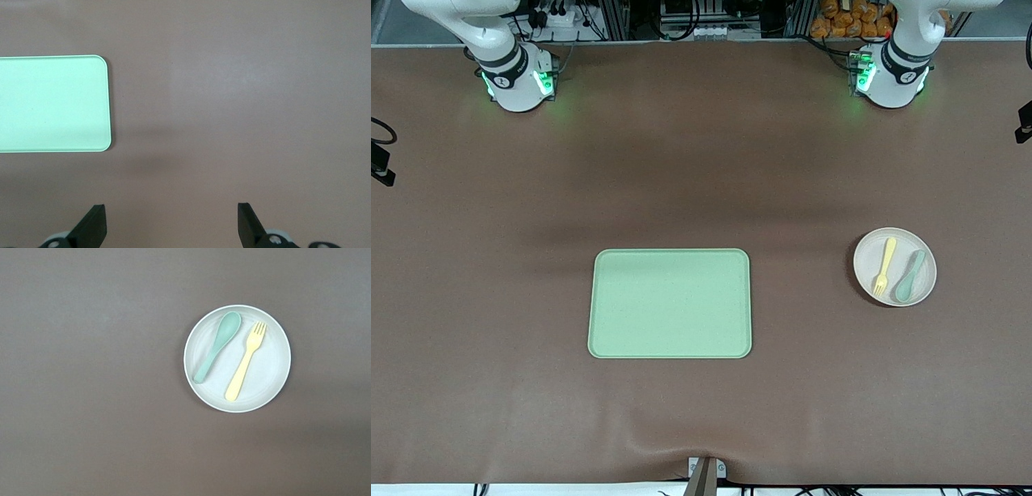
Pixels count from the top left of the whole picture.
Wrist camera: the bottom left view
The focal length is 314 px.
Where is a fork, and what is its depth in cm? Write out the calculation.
Pixel: (243, 360)
Opposite edges: (230, 400), (262, 321)
Size in the image = √((262 − 230)² + (400 − 321)²) = 85 px
True size ≈ 16.1 cm
Distance = focal length × true size / size in the image = 314 × 16.1 / 85 = 59.5 cm
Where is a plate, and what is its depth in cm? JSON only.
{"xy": [268, 384], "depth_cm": 61.2}
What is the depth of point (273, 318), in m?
0.593
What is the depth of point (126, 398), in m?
0.625
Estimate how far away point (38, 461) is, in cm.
65.3
